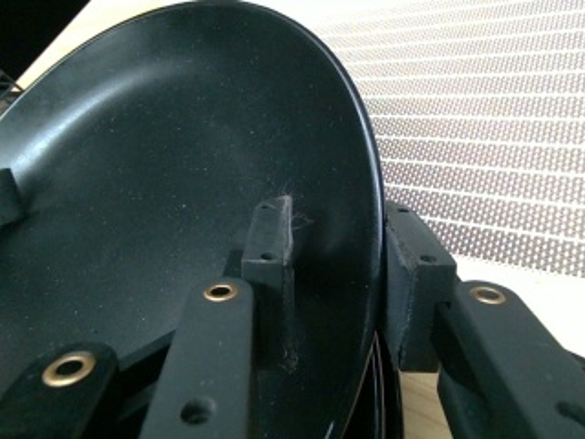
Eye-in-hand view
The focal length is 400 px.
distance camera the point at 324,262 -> The point at 324,262 sits about 9.9 centimeters away.
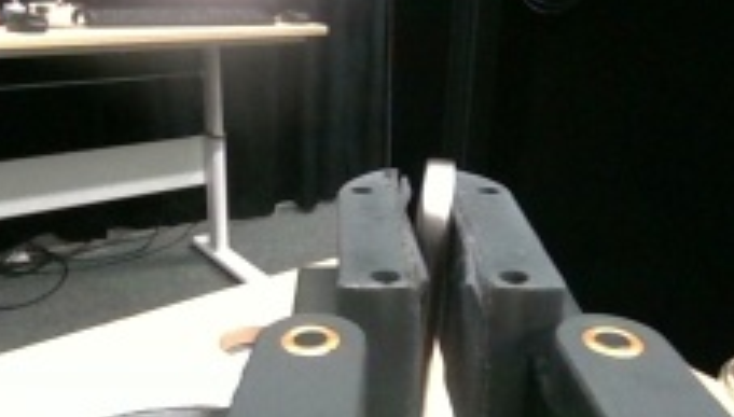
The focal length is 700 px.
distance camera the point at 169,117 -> The point at 169,117 sits about 209.7 centimeters away.
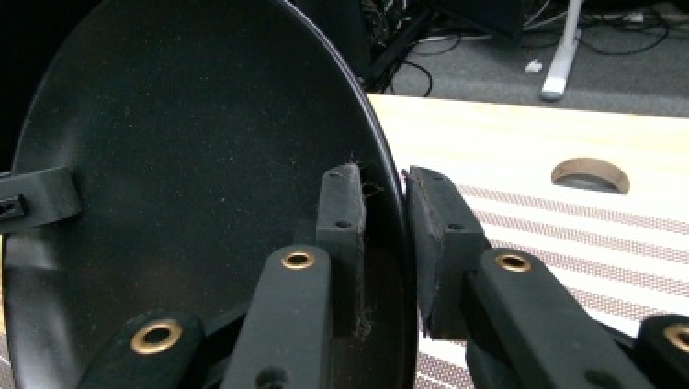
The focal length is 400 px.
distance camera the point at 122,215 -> The point at 122,215 sits about 18.4 centimeters away.
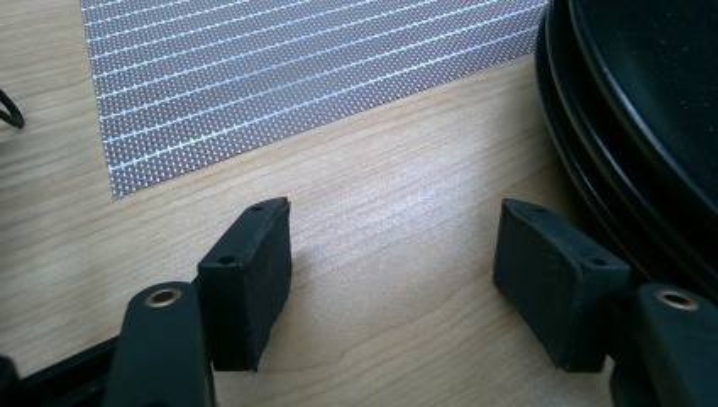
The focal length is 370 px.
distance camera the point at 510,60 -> The point at 510,60 sits about 15.3 centimeters away.
